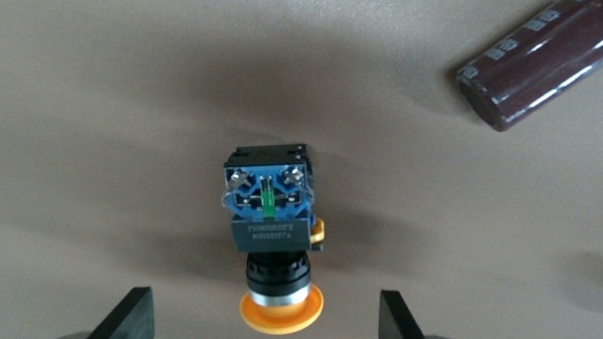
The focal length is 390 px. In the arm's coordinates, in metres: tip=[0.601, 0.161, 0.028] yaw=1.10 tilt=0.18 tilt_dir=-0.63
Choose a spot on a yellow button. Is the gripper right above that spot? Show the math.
Yellow button: pixel (273, 237)
Where the gripper would land: (269, 297)
Gap right in the picture ≈ 0.002 m
Gap up in the picture ≈ 0.028 m
Picture right, in the arm's axes = (cos(yaw), sin(yaw)) = (cos(1.10), sin(1.10)) = (0.454, 0.891)
Picture up, in the arm's axes = (-sin(yaw), cos(yaw)) = (-0.891, 0.454)
Move = gap right × picture right + gap up × picture up = 0.002 × (0.454, 0.891) + 0.028 × (-0.891, 0.454) = (-0.024, 0.014) m
Goal = tip + move = (0.601, 0.161) + (-0.024, 0.014) = (0.577, 0.175) m
Length of the move = √((-0.024)² + 0.014²) = 0.028 m
Lined up (within 0.02 m)? 0.028 ≥ 0.02, so no
